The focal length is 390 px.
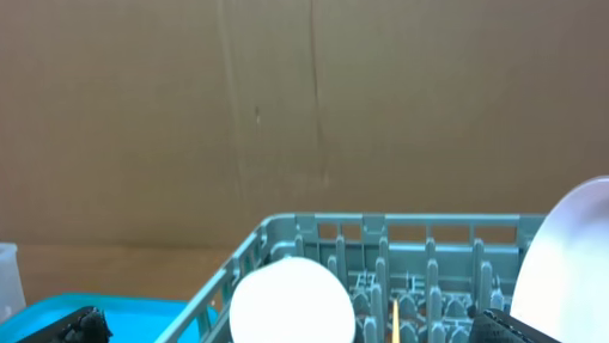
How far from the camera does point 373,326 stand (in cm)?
31.5

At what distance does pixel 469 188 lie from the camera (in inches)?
22.65

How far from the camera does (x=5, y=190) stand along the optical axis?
819mm

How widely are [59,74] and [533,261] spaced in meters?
0.795

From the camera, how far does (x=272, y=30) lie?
0.589 m

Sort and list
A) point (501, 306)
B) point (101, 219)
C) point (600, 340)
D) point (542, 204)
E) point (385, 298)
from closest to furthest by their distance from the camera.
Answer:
point (600, 340) < point (501, 306) < point (385, 298) < point (542, 204) < point (101, 219)

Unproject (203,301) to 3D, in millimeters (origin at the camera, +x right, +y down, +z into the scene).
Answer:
(-96, 124, 361)

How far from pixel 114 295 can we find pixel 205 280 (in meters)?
0.140

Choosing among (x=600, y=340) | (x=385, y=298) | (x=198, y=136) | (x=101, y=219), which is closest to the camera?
(x=600, y=340)

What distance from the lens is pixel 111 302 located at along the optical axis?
53.3 cm

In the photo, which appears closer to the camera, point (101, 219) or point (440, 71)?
point (440, 71)

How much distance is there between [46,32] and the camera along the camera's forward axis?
69.0 centimetres

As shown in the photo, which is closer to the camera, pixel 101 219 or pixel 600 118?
pixel 600 118

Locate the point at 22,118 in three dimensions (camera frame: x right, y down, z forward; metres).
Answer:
(-0.568, -0.106, 0.756)

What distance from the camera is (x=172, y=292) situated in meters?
0.576

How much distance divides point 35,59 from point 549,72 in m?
0.848

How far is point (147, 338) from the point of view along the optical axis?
461 millimetres

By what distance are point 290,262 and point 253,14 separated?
40.2 centimetres

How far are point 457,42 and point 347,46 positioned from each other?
14.8cm

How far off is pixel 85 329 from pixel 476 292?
1.508ft

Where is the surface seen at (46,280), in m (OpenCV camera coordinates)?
(-0.453, 0.191, 0.650)

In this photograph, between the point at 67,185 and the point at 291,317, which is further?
the point at 67,185

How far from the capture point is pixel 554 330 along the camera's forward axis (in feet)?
1.032
